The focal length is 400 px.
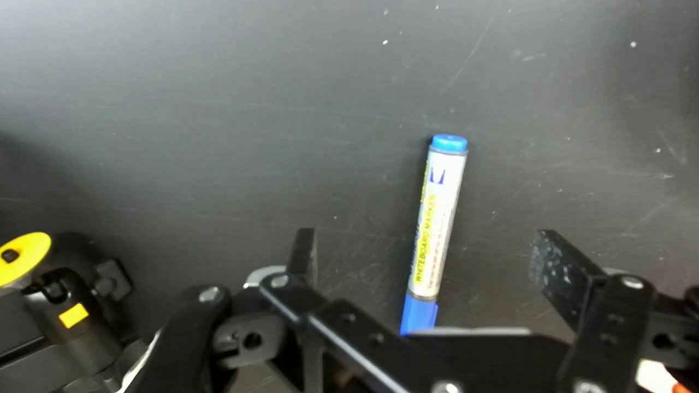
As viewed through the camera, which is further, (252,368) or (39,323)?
(252,368)

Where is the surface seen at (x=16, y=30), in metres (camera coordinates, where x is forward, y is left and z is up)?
(0.188, 0.157, 0.079)

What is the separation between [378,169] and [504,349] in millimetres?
136

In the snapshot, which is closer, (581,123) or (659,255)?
(581,123)

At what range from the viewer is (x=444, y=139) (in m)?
0.198

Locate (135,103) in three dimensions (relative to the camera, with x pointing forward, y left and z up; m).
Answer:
(0.202, 0.109, 0.048)

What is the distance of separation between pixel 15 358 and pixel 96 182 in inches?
3.93

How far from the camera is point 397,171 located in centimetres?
21.7

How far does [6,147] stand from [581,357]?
0.869 feet

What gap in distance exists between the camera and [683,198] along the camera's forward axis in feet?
0.742

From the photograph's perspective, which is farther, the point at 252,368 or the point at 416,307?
the point at 252,368

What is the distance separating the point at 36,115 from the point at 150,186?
0.063 meters

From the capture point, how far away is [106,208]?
0.221 metres

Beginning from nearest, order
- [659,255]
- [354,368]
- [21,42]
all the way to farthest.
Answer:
1. [354,368]
2. [21,42]
3. [659,255]

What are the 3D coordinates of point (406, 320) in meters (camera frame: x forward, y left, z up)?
(0.239, -0.032, -0.073)

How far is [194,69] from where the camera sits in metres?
0.196

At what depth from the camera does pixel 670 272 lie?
0.244m

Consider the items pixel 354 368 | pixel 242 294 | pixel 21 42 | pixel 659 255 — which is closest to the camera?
pixel 354 368

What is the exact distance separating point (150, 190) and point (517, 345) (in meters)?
0.197

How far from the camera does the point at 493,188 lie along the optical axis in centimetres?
22.2

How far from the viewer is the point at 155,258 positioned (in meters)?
0.233

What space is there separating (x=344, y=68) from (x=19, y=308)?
0.239 m

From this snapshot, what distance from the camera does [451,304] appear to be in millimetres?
249
